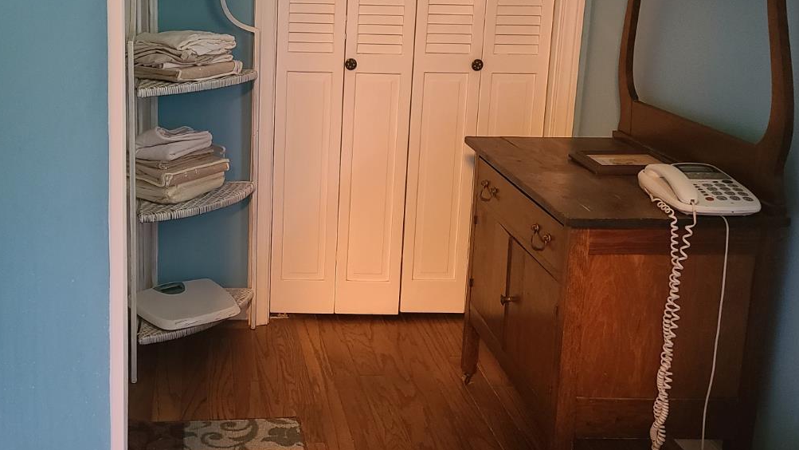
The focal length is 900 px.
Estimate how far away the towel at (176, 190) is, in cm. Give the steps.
Edge pixels: (135, 191), (223, 184)
True size ≈ 27.9 cm
Apparent size = √((223 − 135)² + (191 − 184)²) = 88 px
Depth = focal length × true size ÷ apparent size = 900 × 27.9 ÷ 88 = 285.3 cm
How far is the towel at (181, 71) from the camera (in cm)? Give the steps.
Edge pixels: (134, 75), (242, 69)
True size ≈ 33.7 cm
Apparent size = √((242 − 134)² + (75 − 69)²) = 108 px
Depth = focal length × true size ÷ apparent size = 900 × 33.7 ÷ 108 = 280.8 cm
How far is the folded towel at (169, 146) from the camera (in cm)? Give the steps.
Edge pixels: (135, 144), (212, 144)
True size ≈ 24.1 cm
Apparent size = 212 − 135 = 77 px
Depth = focal length × true size ÷ apparent size = 900 × 24.1 ÷ 77 = 281.7 cm
